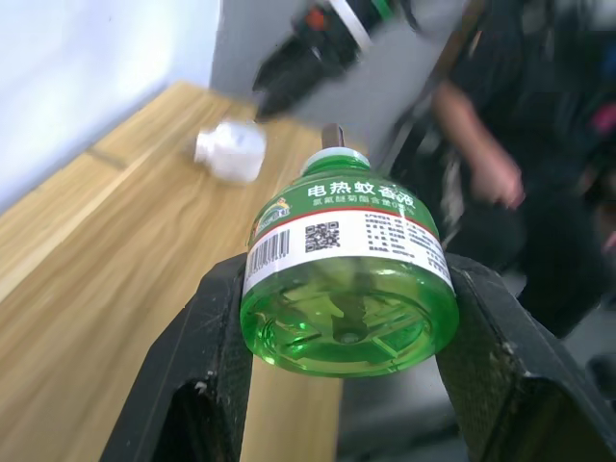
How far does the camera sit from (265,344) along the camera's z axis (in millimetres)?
78

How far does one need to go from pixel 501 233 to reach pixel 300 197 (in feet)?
3.13

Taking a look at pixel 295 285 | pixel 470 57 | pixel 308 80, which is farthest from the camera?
pixel 470 57

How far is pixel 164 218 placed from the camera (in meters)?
0.36

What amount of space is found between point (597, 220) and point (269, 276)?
1.13 m

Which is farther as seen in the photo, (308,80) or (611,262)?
(611,262)

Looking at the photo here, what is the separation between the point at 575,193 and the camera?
93.4 cm

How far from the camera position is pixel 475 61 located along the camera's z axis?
0.85m

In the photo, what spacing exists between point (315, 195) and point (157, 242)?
0.956 ft

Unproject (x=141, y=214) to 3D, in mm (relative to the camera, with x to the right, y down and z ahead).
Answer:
(-154, -14, 352)

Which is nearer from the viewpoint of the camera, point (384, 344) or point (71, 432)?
point (384, 344)

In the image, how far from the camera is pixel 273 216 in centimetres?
7.7

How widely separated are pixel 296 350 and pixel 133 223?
0.30 m

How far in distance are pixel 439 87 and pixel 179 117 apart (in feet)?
2.17

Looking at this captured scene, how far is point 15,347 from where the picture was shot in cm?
23.9

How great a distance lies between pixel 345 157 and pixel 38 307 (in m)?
0.26

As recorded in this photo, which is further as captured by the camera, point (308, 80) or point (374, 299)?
point (308, 80)

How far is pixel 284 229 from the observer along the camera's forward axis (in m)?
0.07

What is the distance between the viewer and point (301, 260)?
6.4cm

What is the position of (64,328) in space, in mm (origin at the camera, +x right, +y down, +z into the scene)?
(-165, 68, 256)

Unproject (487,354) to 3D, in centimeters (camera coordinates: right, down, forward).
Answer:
(3.0, 2.1, 6.2)

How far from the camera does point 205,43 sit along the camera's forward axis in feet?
2.17

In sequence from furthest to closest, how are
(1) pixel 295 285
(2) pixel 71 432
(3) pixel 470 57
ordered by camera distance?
(3) pixel 470 57
(2) pixel 71 432
(1) pixel 295 285
